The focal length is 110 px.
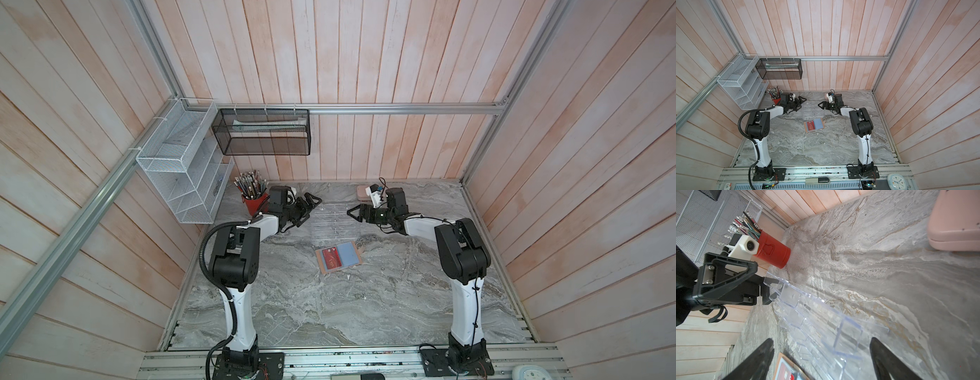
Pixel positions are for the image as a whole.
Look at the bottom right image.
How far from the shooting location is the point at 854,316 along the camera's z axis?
0.536 ft

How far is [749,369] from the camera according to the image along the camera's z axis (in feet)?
0.214

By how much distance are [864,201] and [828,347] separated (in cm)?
28.2

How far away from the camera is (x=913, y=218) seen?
5.84 inches

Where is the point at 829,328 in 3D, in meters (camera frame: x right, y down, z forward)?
(0.013, 0.074, 0.188)

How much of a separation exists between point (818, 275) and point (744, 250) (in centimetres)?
16.1

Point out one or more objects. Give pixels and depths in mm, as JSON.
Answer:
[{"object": "card holder", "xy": [810, 309], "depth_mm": 237}]

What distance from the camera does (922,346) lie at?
0.346 ft

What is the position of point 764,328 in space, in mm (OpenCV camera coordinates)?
(-203, 147, 377)

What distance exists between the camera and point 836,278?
0.215m

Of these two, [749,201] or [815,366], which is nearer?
[815,366]

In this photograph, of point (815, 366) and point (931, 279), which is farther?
point (815, 366)

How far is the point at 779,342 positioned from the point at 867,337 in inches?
9.47

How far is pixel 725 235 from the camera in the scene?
43.5 centimetres

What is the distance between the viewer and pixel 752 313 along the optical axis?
0.527 m

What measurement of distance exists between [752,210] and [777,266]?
0.844 feet

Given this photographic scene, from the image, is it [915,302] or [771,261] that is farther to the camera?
[771,261]

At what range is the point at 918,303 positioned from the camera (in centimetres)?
11.7
